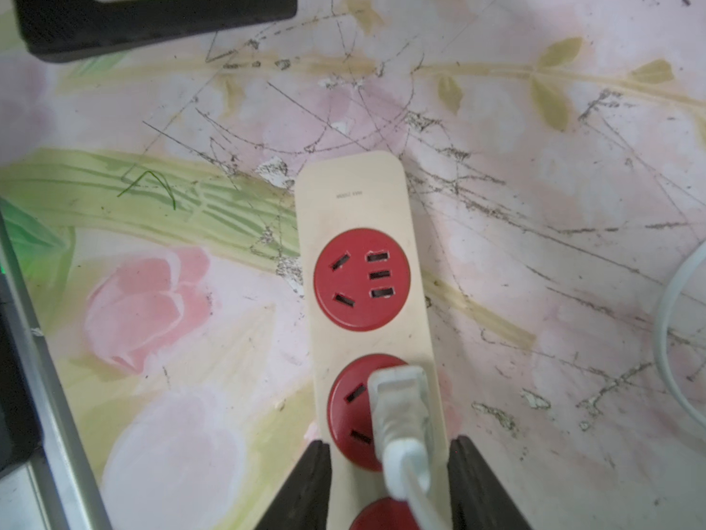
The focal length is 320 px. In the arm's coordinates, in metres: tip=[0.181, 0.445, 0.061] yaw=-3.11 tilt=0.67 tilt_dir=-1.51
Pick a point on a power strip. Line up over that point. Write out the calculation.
Power strip: at (364, 200)
Going straight down, the gripper lands at: (388, 455)
Offset right in the image ≈ -0.010 m
Offset up in the image ≈ 0.081 m
Image right, in the arm's axes = (cos(yaw), sin(yaw)) = (cos(-3.11), sin(-3.11)) = (-1.000, -0.032)
Image up, in the arm's axes = (-sin(yaw), cos(yaw)) = (0.032, -1.000)
Move = offset right × image right + offset up × image up = -0.010 × (-1.000, -0.032) + 0.081 × (0.032, -1.000) = (0.013, -0.081) m
New position = tip + move = (0.181, 0.445) + (0.013, -0.081) = (0.194, 0.364) m
Length of the move = √(0.013² + (-0.081)²) = 0.082 m
Already lined up (within 0.02 m)? 0.082 ≥ 0.02, so no
